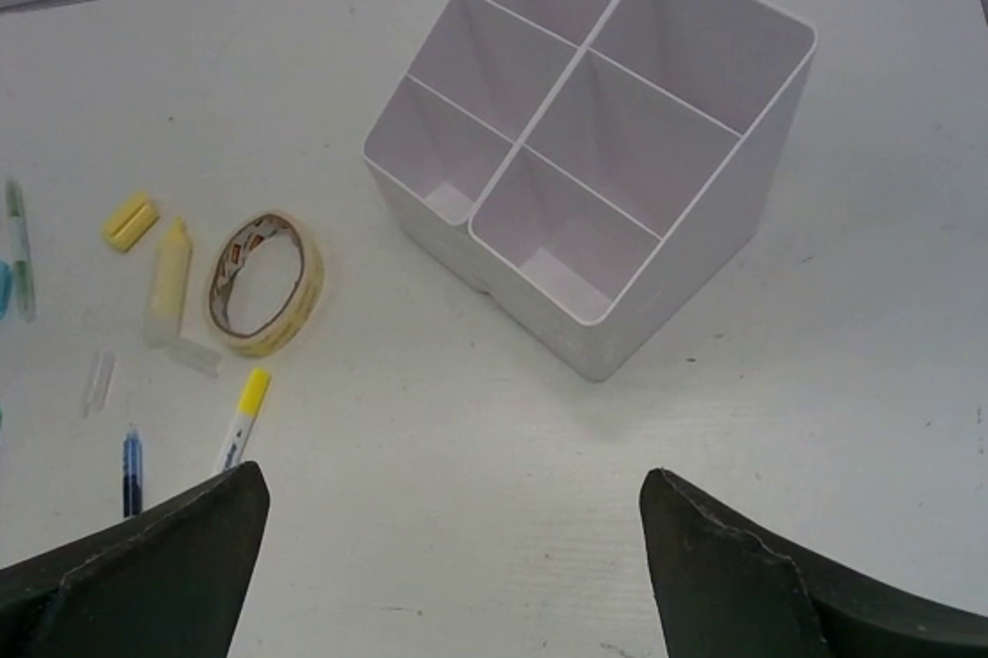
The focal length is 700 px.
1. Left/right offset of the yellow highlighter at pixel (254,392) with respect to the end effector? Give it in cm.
left: 13.6 centimetres
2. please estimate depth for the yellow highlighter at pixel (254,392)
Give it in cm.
43.2 centimetres
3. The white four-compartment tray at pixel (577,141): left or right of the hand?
right
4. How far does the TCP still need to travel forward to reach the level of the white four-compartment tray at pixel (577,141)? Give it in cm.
27.1 centimetres
